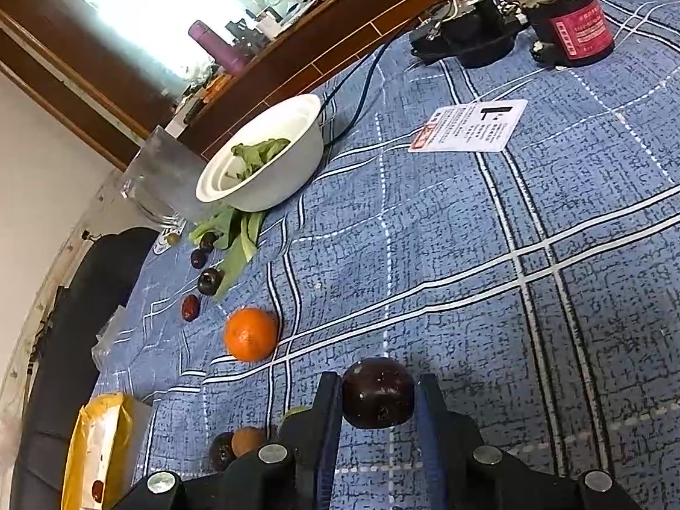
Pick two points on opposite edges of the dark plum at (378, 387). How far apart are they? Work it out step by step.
True size ≈ 2.6 cm
Edge pixels: (378, 357), (378, 429)
Apparent size = 429 - 357 = 72 px
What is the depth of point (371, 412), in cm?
12.1
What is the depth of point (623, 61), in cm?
16.5
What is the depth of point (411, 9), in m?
0.739
